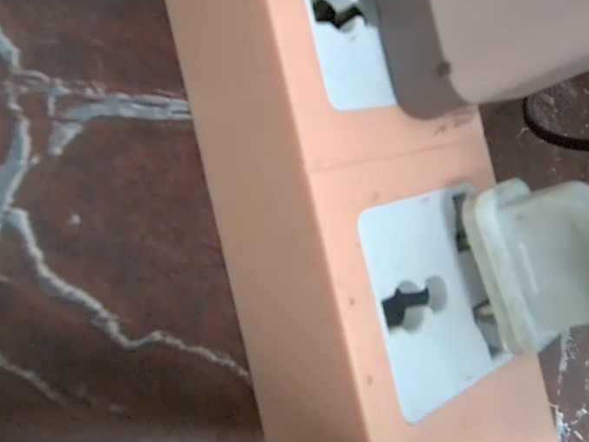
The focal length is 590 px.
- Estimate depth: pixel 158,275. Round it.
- 11 cm
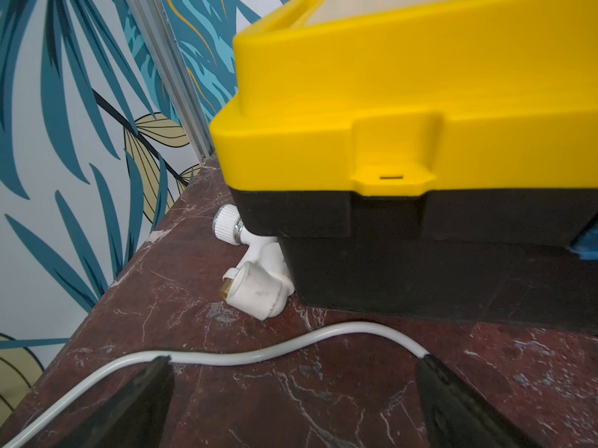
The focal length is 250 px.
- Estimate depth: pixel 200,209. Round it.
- 33 cm
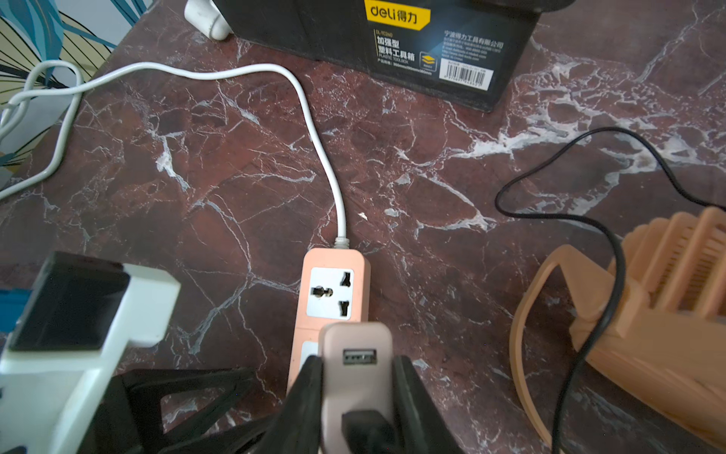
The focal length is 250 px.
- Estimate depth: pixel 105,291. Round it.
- 10 cm
